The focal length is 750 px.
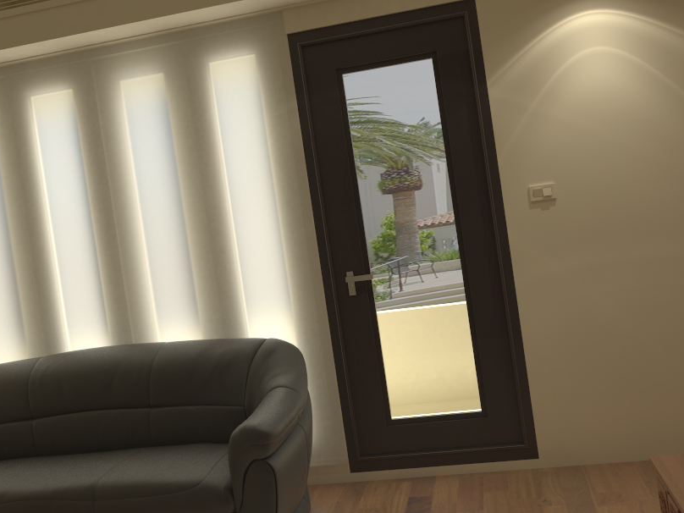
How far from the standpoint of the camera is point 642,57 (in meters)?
3.70

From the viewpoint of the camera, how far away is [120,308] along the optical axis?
14.1ft

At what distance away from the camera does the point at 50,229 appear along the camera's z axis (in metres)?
4.36

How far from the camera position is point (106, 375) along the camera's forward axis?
154 inches

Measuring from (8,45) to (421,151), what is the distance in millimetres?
2302

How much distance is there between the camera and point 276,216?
410 centimetres

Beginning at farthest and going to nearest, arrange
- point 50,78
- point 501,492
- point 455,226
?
point 50,78 → point 455,226 → point 501,492

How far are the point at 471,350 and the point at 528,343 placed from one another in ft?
0.99

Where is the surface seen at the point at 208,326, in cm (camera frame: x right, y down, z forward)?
(-75, 39, 422)

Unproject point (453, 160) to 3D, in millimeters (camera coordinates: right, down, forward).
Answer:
(586, -506, 3937)

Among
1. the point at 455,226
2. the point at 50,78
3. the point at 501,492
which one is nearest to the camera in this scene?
the point at 501,492

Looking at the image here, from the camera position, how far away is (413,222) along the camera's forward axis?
159 inches

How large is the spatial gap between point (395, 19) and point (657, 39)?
1310mm

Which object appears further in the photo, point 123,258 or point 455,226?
point 123,258

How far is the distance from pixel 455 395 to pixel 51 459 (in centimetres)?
209

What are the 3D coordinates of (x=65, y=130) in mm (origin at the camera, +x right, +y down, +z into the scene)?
(-1588, -722, 4288)

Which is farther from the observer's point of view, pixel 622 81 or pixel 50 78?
pixel 50 78

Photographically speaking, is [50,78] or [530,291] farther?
[50,78]

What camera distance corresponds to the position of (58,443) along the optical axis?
394cm

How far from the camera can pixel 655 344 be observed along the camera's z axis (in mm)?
3802

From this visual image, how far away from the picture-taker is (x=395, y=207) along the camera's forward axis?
4.05 metres

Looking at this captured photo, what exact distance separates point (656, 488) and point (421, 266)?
5.06 ft

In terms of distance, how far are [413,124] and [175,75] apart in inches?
53.1
